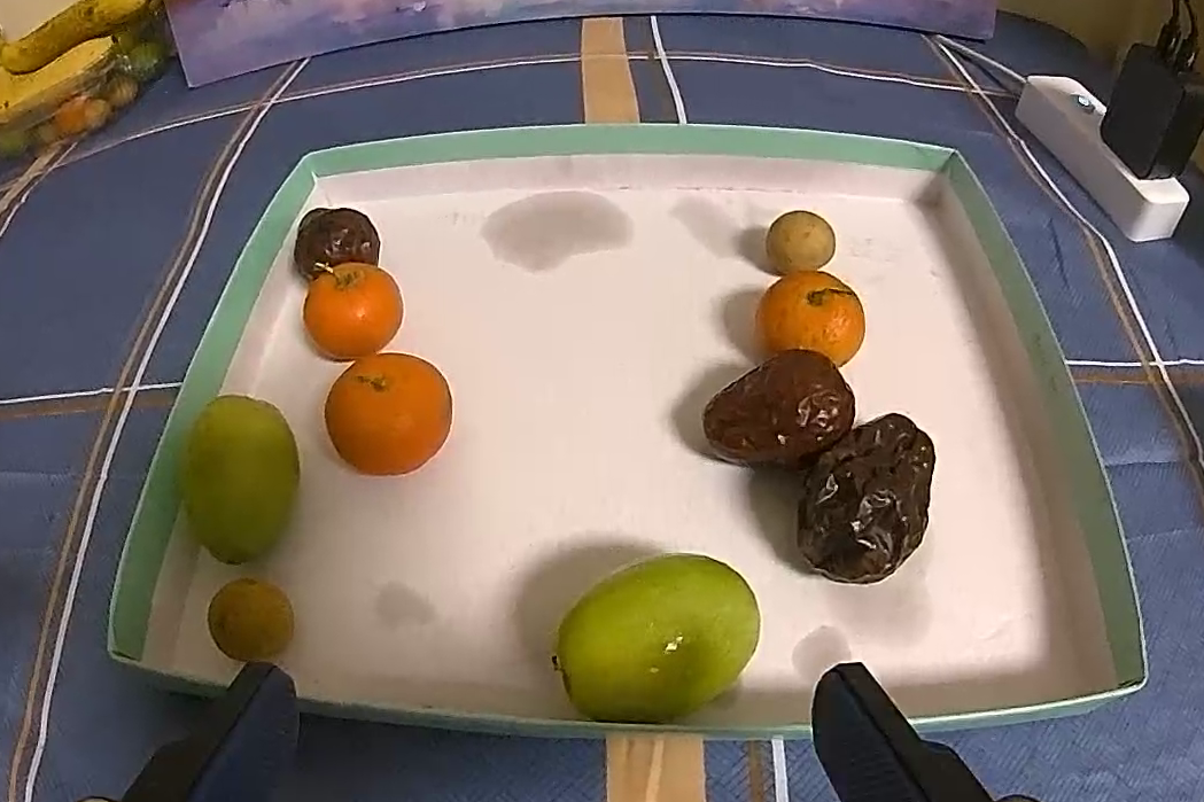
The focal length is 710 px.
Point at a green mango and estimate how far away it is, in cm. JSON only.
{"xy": [658, 640], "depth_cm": 15.2}
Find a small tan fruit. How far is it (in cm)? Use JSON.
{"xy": [798, 241], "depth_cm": 23.3}
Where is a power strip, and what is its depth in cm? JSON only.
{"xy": [1059, 111], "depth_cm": 27.3}
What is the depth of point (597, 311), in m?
0.25
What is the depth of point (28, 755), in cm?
17.9
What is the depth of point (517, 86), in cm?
33.5
